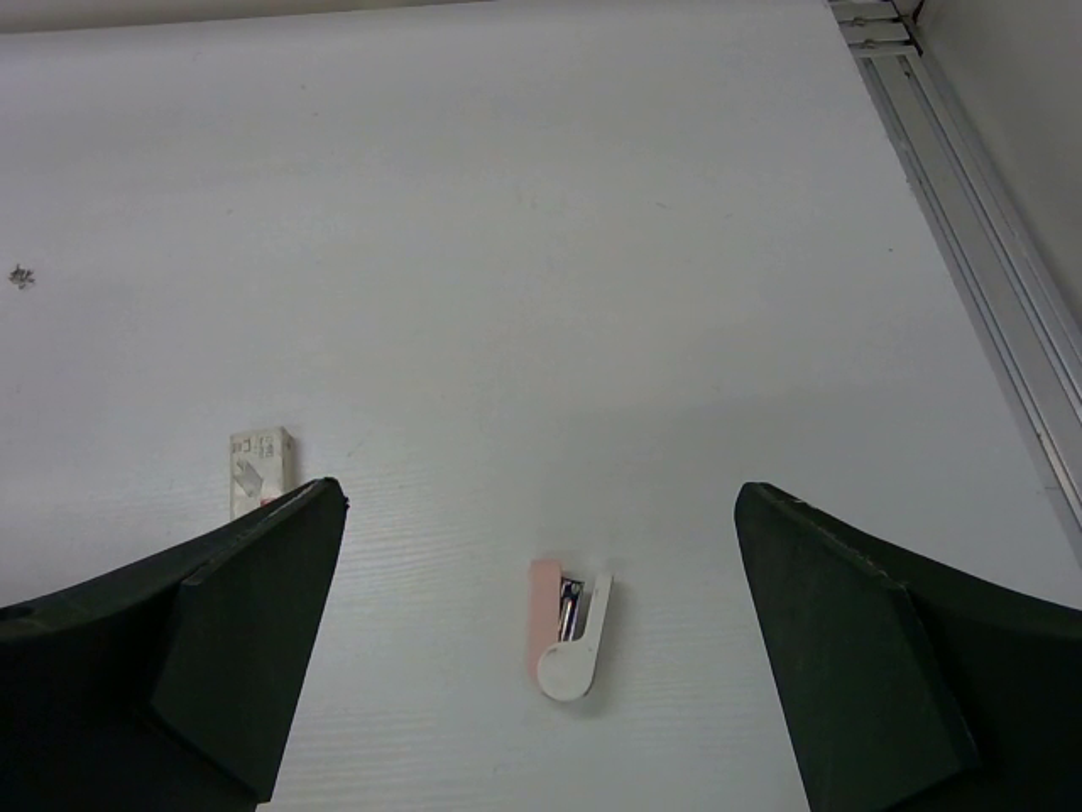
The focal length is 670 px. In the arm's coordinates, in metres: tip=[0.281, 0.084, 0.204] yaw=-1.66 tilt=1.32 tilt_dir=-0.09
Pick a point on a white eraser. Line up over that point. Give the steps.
White eraser: pixel (261, 455)
Where the gripper would land: (546, 622)
Gap right in the image: about -0.157 m
Gap up in the image: about 0.089 m
Image right, in the arm's axes = (cos(yaw), sin(yaw)) = (cos(-1.66), sin(-1.66)) = (-0.089, -0.996)
Image up, in the arm's axes = (-sin(yaw), cos(yaw)) = (0.996, -0.089)
Move = gap right * image right + gap up * image up = -0.157 * (-0.089, -0.996) + 0.089 * (0.996, -0.089) = (0.103, 0.148) m
Goal = tip + move = (0.281, 0.084) + (0.103, 0.148) = (0.384, 0.232) m
Length of the move = sqrt(0.103^2 + 0.148^2) = 0.180 m
Already lined up (within 0.02 m)? 0.180 >= 0.02, so no
